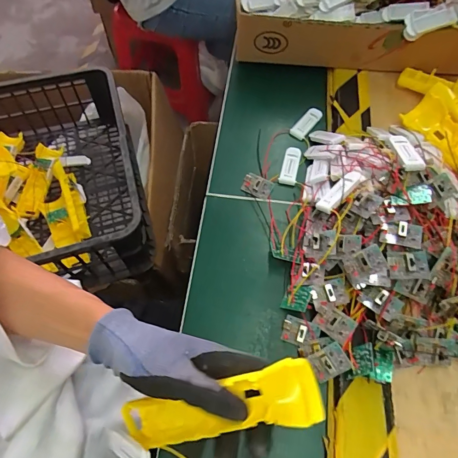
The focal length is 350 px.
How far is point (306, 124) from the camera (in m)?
0.50
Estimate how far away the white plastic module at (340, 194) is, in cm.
38.1
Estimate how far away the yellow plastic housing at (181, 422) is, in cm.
28.6
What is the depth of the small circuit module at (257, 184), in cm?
44.8
